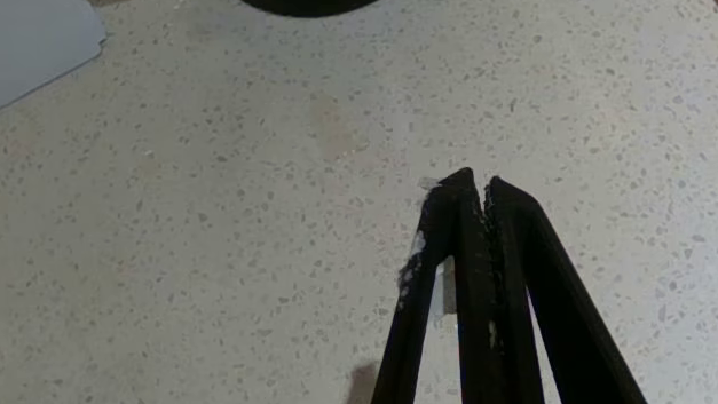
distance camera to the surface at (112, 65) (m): 0.422
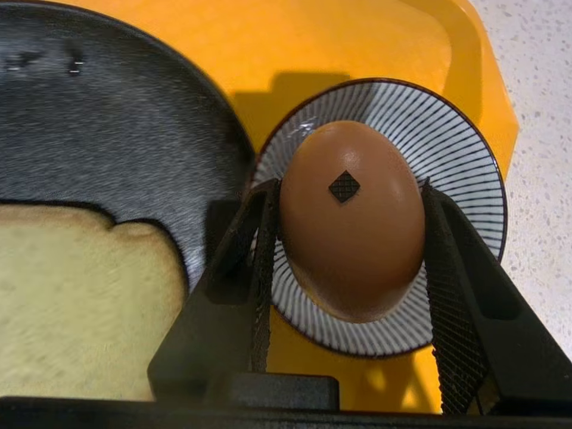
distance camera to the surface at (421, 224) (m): 0.107
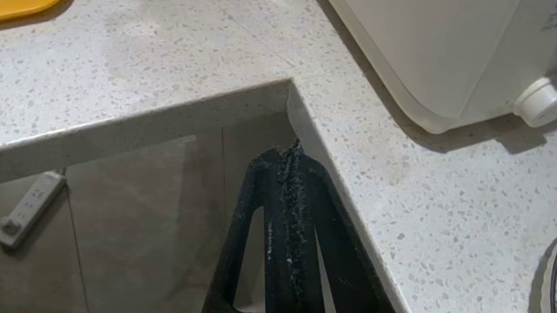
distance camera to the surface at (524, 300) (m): 0.278
